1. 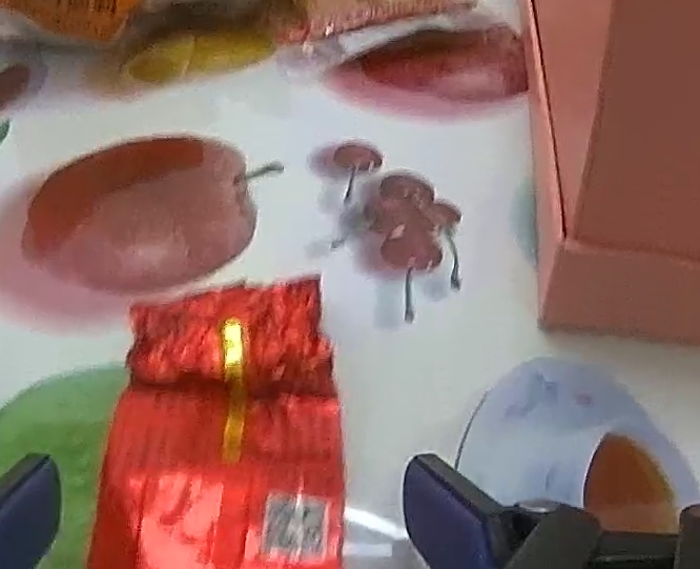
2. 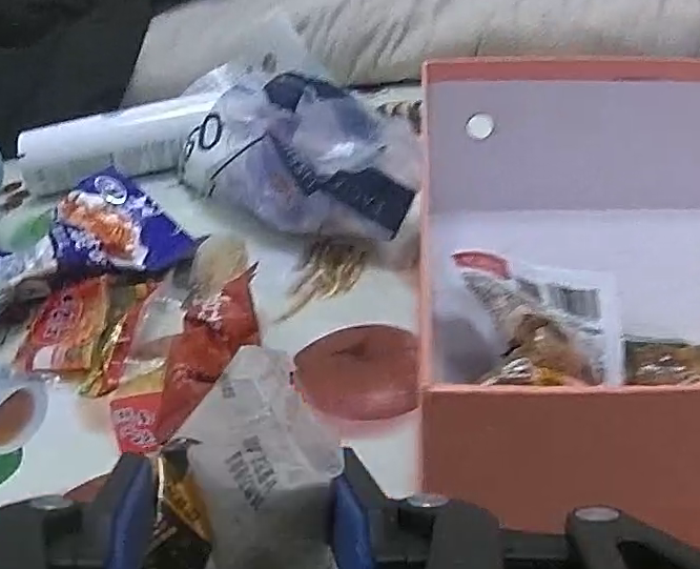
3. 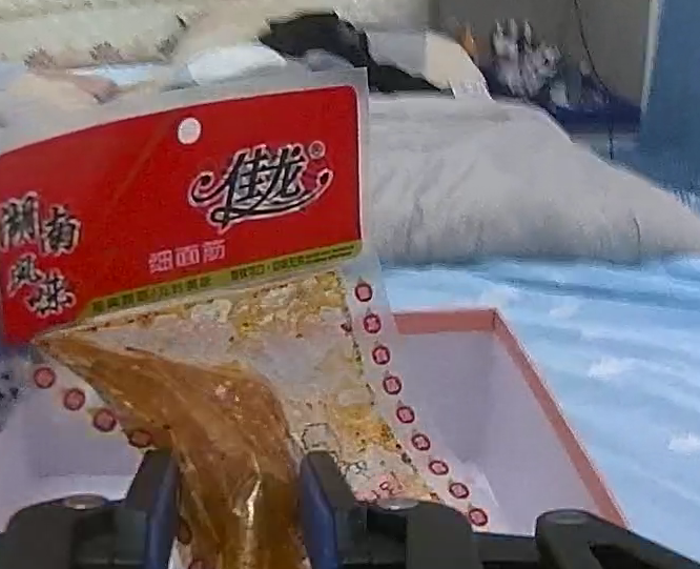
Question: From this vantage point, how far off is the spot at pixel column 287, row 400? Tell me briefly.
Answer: Looks like 15.3 cm.

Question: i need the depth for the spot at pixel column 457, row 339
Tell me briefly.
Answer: Looks like 47.9 cm.

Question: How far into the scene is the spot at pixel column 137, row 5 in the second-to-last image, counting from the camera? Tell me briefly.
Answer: 79.4 cm or so.

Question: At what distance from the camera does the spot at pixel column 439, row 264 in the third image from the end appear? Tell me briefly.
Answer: Maybe 24.5 cm.

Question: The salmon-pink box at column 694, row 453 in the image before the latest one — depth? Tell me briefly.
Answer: The depth is 23.8 cm.

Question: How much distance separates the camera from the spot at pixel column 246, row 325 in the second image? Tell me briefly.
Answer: About 44.4 cm.

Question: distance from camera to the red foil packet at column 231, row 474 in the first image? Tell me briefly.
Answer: The depth is 13.9 cm.

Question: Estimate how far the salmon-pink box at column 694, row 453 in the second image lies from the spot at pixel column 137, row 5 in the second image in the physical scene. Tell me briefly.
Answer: ~74.6 cm

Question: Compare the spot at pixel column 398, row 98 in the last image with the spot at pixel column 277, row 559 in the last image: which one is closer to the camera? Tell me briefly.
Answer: The spot at pixel column 277, row 559 in the last image is closer.

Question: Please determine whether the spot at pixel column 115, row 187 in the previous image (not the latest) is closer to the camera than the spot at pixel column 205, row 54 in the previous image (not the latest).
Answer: Yes.

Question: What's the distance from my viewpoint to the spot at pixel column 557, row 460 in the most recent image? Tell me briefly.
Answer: That's 37.5 cm.

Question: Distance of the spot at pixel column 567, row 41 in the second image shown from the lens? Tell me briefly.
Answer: Estimated at 76.5 cm.

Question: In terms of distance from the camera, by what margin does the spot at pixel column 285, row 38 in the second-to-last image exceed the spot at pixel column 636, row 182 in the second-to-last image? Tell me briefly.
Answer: 14.2 cm behind.

